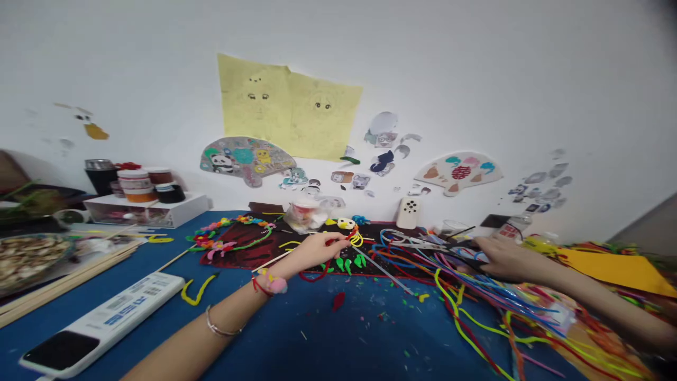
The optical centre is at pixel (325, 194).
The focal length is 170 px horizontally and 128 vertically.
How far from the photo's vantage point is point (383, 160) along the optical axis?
0.604 meters

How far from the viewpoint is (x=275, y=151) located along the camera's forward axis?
1.868 feet

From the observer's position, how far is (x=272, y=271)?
0.772 feet

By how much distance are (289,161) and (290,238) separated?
1.114 feet

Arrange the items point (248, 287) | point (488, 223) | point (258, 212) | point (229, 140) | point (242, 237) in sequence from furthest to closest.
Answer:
point (488, 223) > point (258, 212) > point (229, 140) > point (242, 237) > point (248, 287)

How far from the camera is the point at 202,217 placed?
0.594 metres

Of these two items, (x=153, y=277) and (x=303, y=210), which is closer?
(x=153, y=277)

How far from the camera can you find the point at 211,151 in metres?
0.577

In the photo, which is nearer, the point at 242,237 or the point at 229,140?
the point at 242,237

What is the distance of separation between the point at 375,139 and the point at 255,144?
40.2 cm

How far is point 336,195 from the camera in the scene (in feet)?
2.219

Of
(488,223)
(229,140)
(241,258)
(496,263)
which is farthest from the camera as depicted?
(488,223)

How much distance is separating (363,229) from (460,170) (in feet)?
1.540

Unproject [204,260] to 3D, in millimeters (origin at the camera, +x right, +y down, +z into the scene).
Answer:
(-281, 204, 388)

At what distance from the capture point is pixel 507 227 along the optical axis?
2.416 ft

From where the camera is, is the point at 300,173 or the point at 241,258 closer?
the point at 241,258

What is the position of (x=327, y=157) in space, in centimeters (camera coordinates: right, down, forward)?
(0.6, -17.9, 60.3)

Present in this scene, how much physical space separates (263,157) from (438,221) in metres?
0.818

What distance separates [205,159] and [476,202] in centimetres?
109.1

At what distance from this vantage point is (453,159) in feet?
1.994

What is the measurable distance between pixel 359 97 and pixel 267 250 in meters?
0.645

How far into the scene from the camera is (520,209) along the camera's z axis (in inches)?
29.37

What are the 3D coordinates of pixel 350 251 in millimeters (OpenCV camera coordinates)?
(72, 222, 494)
